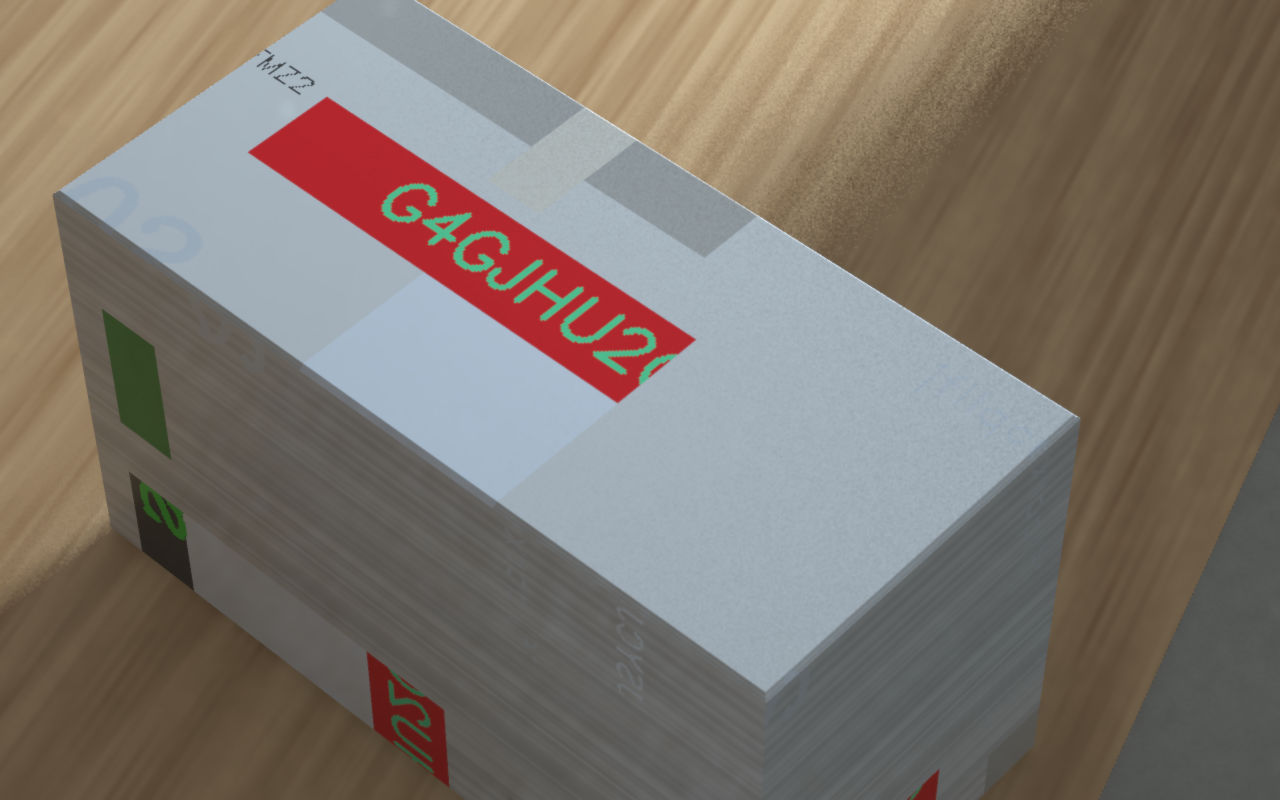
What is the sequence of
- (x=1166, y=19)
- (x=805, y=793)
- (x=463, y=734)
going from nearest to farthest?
1. (x=805, y=793)
2. (x=463, y=734)
3. (x=1166, y=19)

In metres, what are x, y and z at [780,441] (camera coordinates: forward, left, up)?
(0.448, -0.018, -0.005)

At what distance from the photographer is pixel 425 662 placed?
482mm

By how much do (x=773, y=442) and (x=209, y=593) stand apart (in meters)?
0.113

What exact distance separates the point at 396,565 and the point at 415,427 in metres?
0.029

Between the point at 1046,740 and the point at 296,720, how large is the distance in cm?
11.1

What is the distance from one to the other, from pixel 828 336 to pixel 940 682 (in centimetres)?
4.9

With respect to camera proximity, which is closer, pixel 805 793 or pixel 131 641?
pixel 805 793

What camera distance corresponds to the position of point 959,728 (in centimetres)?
47.7

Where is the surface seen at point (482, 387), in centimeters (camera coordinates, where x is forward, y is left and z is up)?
(45.4, 2.1, 0.2)

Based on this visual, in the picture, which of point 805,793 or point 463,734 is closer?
point 805,793

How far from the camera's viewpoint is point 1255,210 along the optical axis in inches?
22.91

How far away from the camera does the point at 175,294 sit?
0.471 metres

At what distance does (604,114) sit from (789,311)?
14.2 centimetres

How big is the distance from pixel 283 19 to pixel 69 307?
78 mm

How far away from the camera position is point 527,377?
456mm

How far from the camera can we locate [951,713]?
1.548 feet

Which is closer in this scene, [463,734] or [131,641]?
[463,734]

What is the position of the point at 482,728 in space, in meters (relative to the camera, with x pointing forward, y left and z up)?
(0.481, 0.022, -0.046)

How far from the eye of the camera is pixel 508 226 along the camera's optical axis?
475mm

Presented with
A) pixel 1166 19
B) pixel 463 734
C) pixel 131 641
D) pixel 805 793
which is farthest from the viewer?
pixel 1166 19

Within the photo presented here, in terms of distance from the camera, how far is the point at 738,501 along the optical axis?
44.1 centimetres

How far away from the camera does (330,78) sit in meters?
0.495
